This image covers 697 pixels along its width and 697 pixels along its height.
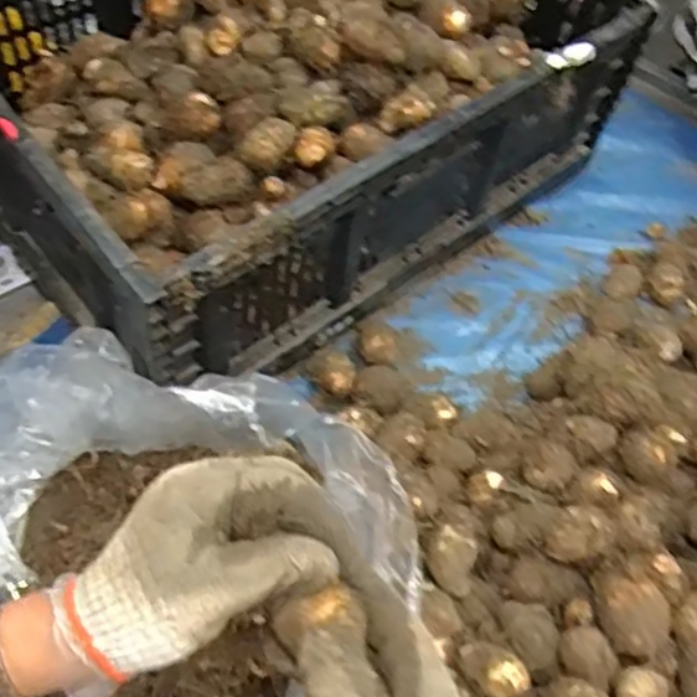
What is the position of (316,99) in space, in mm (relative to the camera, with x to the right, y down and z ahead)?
(-29, -225, 713)

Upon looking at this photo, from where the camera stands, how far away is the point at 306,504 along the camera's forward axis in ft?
1.176

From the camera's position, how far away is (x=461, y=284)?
83.7 centimetres

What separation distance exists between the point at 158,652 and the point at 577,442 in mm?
409

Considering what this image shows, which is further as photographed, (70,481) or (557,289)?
(557,289)

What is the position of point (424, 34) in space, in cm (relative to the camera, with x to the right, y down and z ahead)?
(7.2, -29.8, 74.6)

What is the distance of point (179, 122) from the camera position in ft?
2.265

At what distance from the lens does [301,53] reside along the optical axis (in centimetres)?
75.2

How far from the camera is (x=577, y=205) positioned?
91.4 centimetres

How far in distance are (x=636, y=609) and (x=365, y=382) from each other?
0.298m

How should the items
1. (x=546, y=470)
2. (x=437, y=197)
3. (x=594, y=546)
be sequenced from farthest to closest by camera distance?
(x=437, y=197) → (x=546, y=470) → (x=594, y=546)

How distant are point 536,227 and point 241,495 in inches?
24.67

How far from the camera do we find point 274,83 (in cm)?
73.5

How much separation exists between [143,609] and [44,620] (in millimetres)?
49

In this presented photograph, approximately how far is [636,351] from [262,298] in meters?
0.345

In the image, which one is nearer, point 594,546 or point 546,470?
point 594,546

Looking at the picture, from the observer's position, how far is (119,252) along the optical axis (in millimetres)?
540

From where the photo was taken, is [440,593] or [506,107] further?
[506,107]

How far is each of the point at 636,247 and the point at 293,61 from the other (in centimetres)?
41.2

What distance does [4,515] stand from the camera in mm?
652

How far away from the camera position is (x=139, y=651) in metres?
0.346

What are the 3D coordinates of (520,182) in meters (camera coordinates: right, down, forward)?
(0.187, -0.181, 0.866)

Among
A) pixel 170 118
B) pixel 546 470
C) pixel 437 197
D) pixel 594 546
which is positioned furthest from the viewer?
pixel 437 197
